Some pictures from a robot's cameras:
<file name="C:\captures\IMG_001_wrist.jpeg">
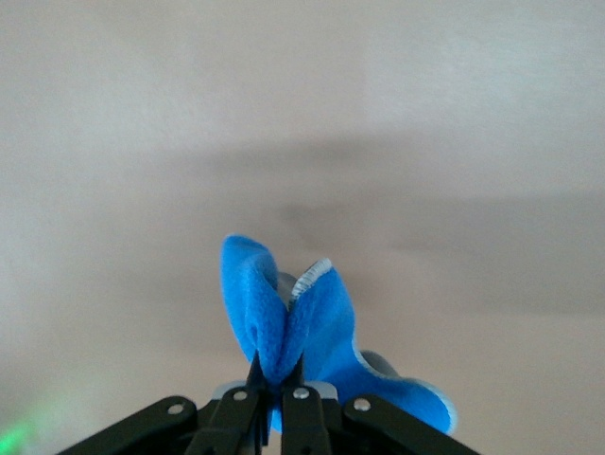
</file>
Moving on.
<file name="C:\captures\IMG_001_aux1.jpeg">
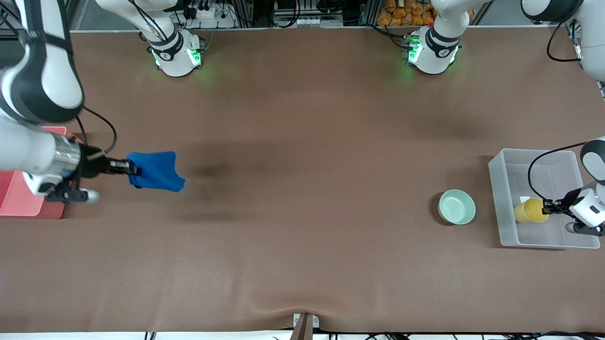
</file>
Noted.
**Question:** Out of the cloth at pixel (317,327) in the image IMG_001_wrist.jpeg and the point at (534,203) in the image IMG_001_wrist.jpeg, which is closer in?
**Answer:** The cloth at pixel (317,327) in the image IMG_001_wrist.jpeg is nearer.

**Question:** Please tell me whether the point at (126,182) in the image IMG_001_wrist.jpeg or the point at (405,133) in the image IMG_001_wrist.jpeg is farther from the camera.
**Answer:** The point at (126,182) in the image IMG_001_wrist.jpeg is the more distant one.

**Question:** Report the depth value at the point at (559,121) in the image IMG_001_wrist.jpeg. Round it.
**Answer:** I'd estimate 35 centimeters.

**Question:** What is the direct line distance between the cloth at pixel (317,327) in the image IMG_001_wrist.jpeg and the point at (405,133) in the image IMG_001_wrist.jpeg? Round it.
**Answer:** They're about 29 centimeters apart.

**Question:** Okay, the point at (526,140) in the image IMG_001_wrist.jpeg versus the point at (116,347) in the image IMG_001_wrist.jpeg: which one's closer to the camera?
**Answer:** That would be the point at (526,140) in the image IMG_001_wrist.jpeg.

